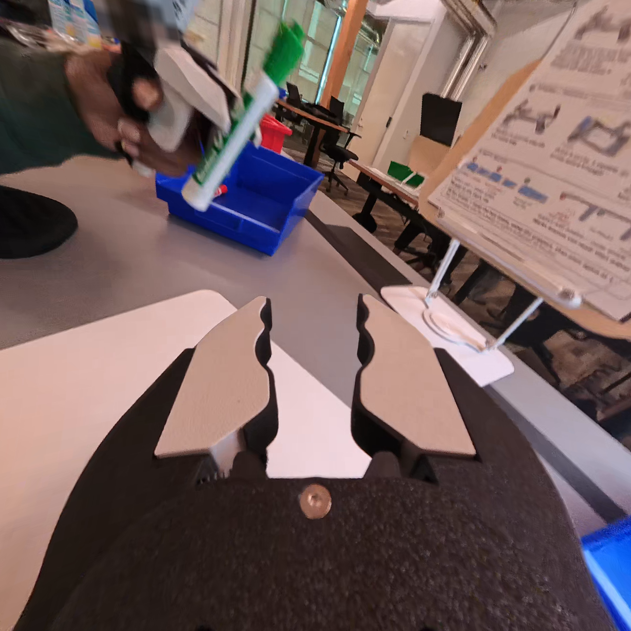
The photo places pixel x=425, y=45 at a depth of 398 cm.
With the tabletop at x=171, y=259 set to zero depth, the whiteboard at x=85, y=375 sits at -15 cm.
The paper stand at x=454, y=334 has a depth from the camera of 45 cm.
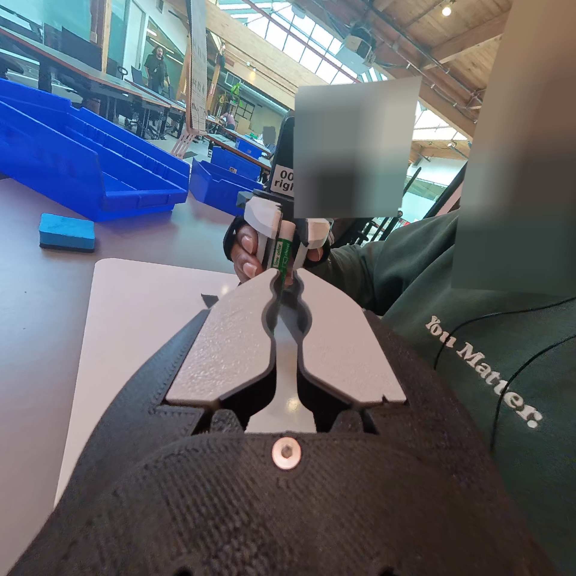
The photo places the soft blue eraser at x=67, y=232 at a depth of 29 cm.
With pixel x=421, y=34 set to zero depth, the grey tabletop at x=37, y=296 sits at -352 cm.
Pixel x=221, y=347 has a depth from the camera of 8 cm.
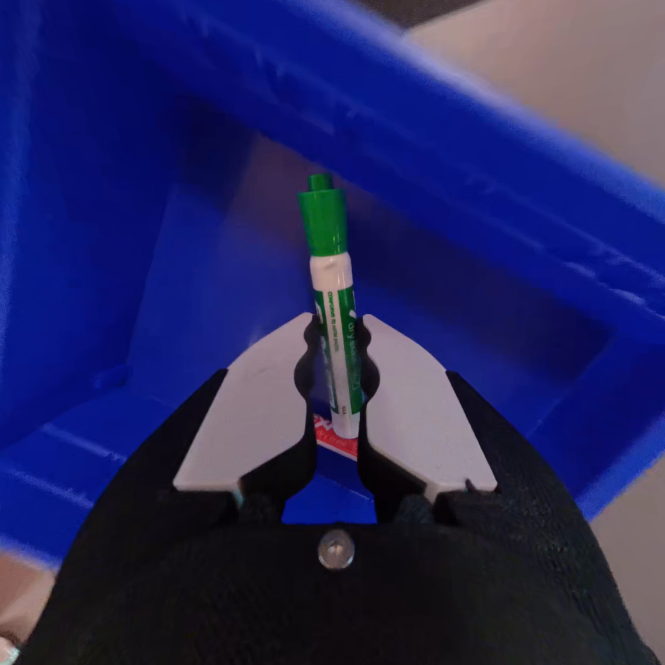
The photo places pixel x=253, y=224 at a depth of 18 cm.
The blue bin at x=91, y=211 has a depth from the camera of 14 cm.
